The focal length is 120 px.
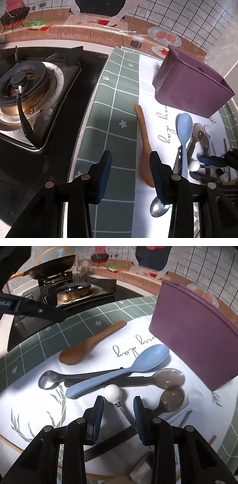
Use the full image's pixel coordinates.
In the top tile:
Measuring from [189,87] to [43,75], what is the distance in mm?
266

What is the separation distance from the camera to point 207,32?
24.2 centimetres

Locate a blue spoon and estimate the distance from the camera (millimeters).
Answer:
[184, 130], 216 millimeters

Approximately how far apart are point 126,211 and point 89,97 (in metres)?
0.188

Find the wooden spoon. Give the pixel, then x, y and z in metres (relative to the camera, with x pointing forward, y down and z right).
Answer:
[145,146], at (0.185, 0.042, 0.041)

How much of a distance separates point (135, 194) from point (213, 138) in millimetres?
241

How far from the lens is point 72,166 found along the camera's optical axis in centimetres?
14.3

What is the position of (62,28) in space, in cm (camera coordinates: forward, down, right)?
(29.4, -30.1, -19.6)

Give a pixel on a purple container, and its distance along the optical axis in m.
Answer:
(191, 91), 0.207 m

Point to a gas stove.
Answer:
(22, 91)

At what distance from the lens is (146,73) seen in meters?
0.304

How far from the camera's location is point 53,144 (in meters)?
0.151

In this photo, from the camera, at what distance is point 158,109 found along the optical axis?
0.240m

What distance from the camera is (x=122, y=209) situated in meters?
0.128

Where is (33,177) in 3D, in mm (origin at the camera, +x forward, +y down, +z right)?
(119, 76, -115)

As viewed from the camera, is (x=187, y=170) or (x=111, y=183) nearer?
(x=111, y=183)

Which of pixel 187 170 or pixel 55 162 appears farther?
pixel 187 170

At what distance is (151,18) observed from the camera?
0.263 metres

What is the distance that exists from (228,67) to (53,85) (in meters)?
0.590

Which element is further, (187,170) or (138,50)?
(138,50)

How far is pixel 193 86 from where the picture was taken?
0.198m
